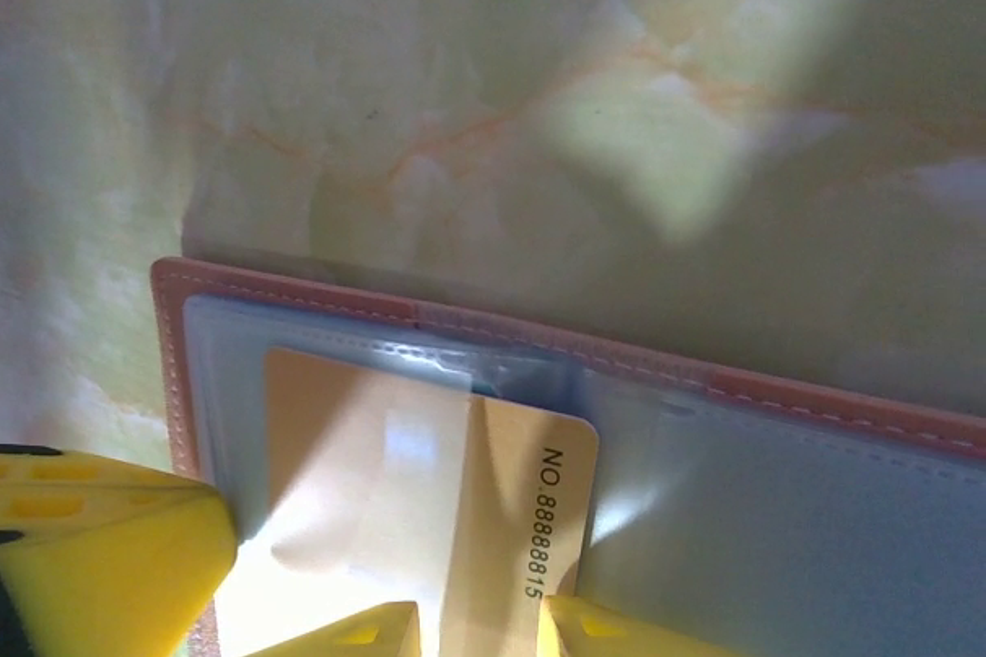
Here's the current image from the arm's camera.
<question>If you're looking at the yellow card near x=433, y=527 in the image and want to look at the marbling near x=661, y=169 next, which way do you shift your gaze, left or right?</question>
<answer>right</answer>
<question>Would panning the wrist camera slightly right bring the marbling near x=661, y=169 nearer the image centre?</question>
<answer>yes</answer>
